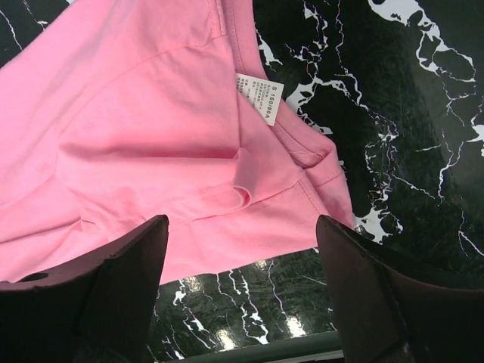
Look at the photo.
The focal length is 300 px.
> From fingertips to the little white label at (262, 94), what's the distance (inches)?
Approximately 4.3 inches.
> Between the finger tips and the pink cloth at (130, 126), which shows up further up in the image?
The pink cloth at (130, 126).
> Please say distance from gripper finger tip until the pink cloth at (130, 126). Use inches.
Approximately 5.9 inches.
